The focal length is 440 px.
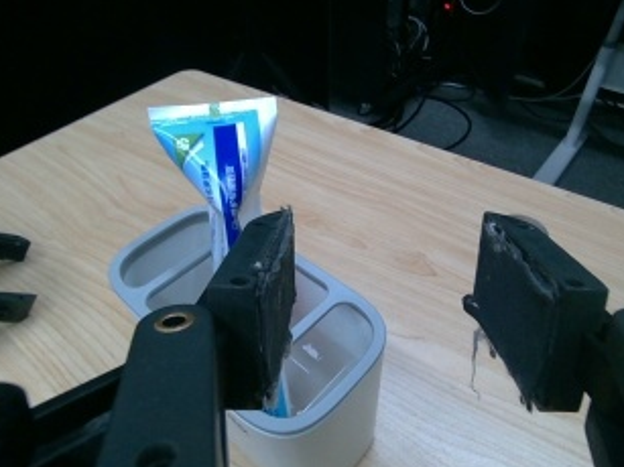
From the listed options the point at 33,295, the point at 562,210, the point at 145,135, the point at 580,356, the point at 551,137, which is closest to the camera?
the point at 580,356

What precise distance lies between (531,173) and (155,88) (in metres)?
1.25

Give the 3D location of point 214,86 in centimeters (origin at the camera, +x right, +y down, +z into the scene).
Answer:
(-13.5, -20.7, 63.1)

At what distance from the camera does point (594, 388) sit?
0.220 ft

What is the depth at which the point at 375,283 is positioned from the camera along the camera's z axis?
361mm

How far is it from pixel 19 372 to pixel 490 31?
61.14 inches

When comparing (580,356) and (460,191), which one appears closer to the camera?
(580,356)

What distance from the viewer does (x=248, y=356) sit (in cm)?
7.7

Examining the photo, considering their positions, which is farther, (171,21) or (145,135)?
(171,21)

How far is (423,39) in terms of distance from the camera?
168.7 centimetres

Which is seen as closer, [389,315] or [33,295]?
[389,315]

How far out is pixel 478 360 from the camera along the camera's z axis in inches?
11.98

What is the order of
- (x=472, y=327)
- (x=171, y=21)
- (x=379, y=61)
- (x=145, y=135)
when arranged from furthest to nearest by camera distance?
1. (x=379, y=61)
2. (x=171, y=21)
3. (x=145, y=135)
4. (x=472, y=327)

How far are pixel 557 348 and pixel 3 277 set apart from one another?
448mm

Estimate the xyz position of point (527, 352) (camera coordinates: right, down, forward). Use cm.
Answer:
(4.0, 2.2, 7.8)

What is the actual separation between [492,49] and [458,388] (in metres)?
1.45

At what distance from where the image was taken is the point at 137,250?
0.832ft

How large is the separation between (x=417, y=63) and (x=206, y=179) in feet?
5.59

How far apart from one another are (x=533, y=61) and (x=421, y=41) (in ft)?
1.71

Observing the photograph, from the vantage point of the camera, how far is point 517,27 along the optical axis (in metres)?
1.30

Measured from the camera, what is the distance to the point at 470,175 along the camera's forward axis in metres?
0.45

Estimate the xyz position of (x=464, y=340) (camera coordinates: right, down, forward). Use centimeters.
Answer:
(11.2, 7.9, 31.6)

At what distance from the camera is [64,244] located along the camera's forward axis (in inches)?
16.70
